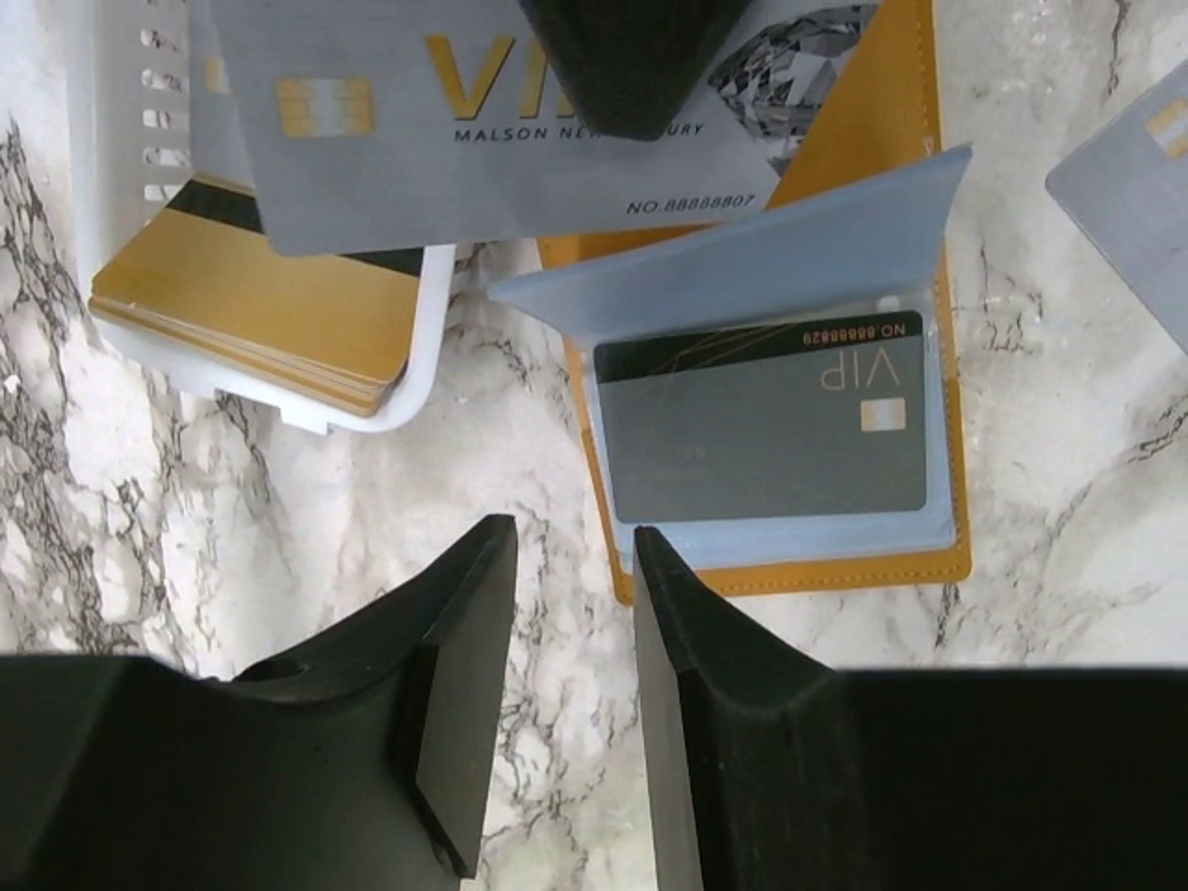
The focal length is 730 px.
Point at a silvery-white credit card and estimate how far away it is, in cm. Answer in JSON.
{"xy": [793, 418], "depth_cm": 19.4}
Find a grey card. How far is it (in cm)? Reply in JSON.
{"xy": [1123, 184], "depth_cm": 17.1}
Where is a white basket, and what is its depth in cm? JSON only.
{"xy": [125, 45], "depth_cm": 18.4}
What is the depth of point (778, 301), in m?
0.184
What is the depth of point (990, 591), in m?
0.209
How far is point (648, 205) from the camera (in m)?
0.123
